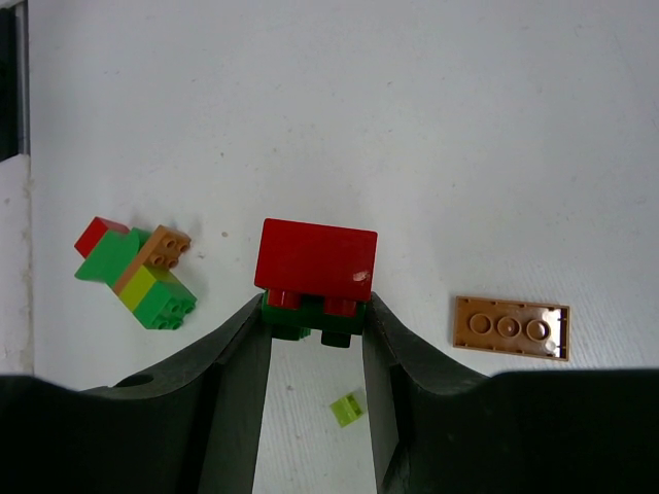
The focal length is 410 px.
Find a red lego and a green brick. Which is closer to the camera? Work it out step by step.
Red lego: pixel (99, 225), depth ≈ 32.8 cm
Green brick: pixel (168, 303), depth ≈ 29.6 cm
Compare the depths: 29.6 < 32.8
Closer to the camera: green brick
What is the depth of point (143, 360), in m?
0.327
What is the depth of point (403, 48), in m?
0.312
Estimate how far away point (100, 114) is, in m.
0.397
